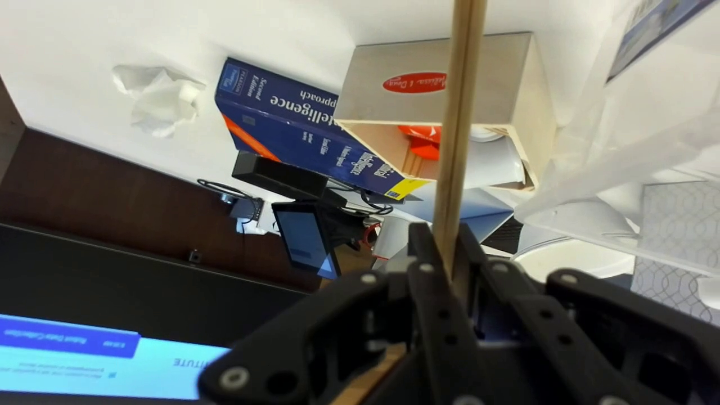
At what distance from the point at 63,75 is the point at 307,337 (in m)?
0.69

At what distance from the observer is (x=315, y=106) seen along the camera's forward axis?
39.9 centimetres

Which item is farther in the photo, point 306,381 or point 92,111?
point 92,111

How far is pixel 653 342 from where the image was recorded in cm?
10.0

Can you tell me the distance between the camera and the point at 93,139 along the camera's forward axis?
3.677ft

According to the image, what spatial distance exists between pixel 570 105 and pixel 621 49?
4.85 inches

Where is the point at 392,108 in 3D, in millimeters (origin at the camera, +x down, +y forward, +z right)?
(-64, 279, 20)

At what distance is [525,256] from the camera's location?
477mm

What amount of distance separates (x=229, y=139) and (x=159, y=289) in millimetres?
895

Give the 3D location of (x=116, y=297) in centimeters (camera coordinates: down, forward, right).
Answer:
(29.6, 129.1, -77.2)

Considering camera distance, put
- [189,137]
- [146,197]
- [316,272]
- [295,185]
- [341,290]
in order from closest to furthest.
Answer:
[341,290] → [295,185] → [189,137] → [316,272] → [146,197]

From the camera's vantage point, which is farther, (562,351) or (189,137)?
(189,137)

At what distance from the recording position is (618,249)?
0.23 meters

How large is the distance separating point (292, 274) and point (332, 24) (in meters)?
1.53

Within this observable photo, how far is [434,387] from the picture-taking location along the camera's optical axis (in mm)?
73

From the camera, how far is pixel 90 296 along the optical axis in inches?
49.31

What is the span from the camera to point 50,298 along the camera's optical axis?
1.19 m
